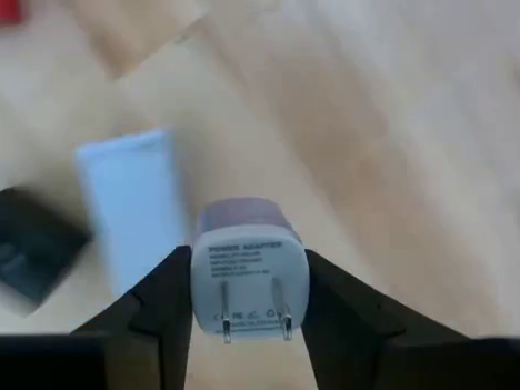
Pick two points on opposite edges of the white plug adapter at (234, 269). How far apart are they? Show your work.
True span ≈ 2.8 cm
Opposite edges: (191, 271), (308, 267)
Apparent span = √((308 − 191)² + (271 − 267)²) = 117 px
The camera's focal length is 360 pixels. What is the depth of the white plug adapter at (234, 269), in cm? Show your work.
Depth = focal length × true span ÷ apparent span = 360 × 2.8 ÷ 117 = 8.6 cm
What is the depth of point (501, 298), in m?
0.16
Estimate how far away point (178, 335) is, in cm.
7.6
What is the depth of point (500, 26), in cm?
13.4
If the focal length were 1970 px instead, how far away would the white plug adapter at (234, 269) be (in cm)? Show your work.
Depth = focal length × true span ÷ apparent span = 1970 × 2.8 ÷ 117 = 47.1 cm
